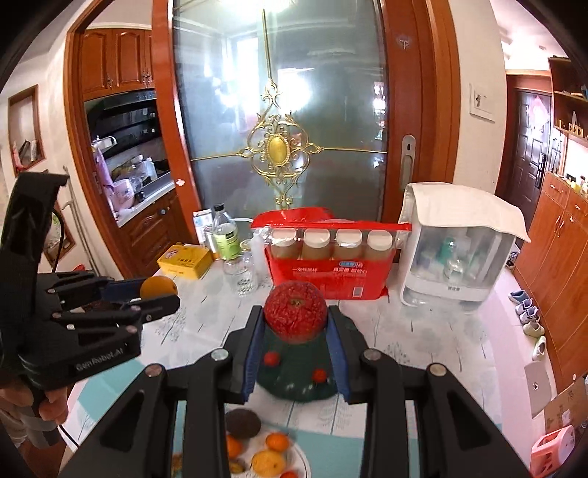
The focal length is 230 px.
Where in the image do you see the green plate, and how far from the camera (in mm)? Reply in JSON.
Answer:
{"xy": [294, 386], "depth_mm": 373}

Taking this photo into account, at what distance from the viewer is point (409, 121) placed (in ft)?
1.414

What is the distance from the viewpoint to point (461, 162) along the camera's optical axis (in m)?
0.431

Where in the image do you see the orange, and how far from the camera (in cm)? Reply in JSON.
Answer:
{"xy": [159, 287], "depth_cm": 16.3}

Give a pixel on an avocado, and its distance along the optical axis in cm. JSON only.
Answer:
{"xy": [242, 423], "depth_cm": 28.1}

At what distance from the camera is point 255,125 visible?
0.543 meters

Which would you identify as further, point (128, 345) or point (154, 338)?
point (154, 338)

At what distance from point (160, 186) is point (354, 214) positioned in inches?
61.35

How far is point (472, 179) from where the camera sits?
1.459 ft

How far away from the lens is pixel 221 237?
639 mm

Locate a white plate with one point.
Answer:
(300, 455)

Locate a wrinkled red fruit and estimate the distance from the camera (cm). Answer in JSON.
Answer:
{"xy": [294, 311], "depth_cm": 10.6}

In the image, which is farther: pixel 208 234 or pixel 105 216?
pixel 105 216

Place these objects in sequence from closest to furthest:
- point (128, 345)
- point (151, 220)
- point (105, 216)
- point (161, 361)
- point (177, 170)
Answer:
point (128, 345), point (161, 361), point (177, 170), point (105, 216), point (151, 220)

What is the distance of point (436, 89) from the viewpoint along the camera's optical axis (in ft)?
1.149

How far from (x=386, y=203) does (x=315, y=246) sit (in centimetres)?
28.1

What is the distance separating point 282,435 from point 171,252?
2.214ft

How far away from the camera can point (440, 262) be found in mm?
420

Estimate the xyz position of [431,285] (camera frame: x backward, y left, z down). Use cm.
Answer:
(-42.6, -30.2, 7.1)

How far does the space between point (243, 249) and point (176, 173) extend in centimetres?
35.9

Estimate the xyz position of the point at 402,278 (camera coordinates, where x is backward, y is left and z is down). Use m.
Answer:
(-0.497, -0.259, 0.063)

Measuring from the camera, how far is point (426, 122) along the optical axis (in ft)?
1.353
